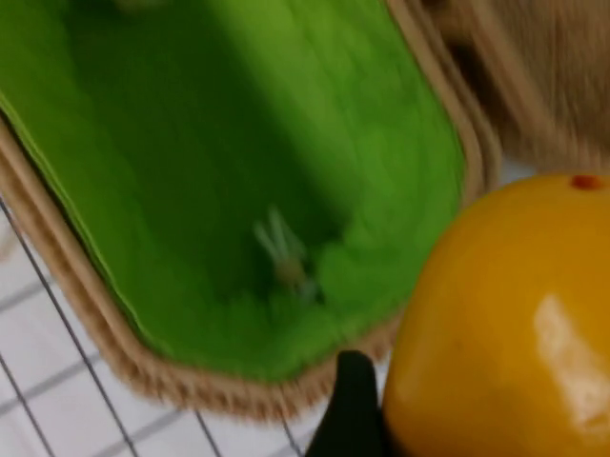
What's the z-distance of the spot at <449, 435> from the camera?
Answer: Around 82 mm
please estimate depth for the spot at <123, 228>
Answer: Around 229 mm
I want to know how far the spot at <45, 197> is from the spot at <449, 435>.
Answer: Around 156 mm
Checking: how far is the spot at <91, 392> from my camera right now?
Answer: Around 283 mm
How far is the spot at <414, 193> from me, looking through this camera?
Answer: Around 244 mm
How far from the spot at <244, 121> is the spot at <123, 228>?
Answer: Around 98 mm
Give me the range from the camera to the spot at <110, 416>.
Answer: Around 284 mm
